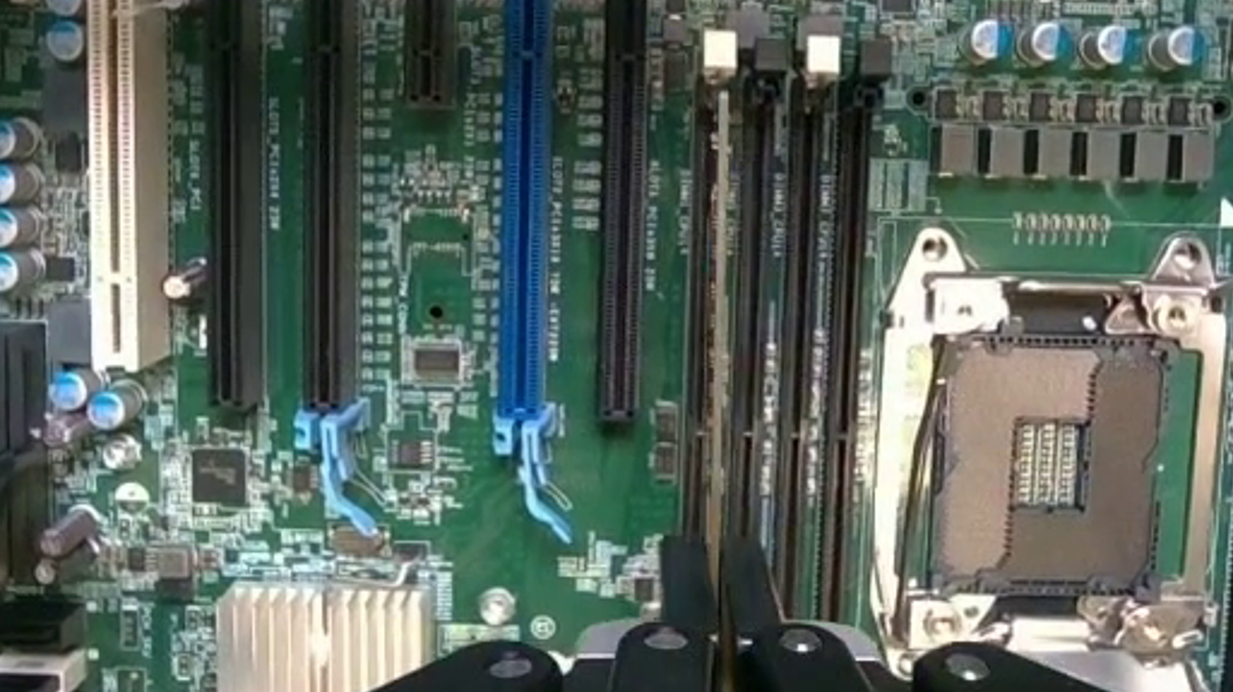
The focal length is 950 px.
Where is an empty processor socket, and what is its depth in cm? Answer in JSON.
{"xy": [1053, 464], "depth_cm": 21.0}
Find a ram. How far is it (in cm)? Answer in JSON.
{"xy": [712, 344], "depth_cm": 20.6}
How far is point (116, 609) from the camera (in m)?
0.209
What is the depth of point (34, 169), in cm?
20.0
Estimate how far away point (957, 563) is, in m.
0.210
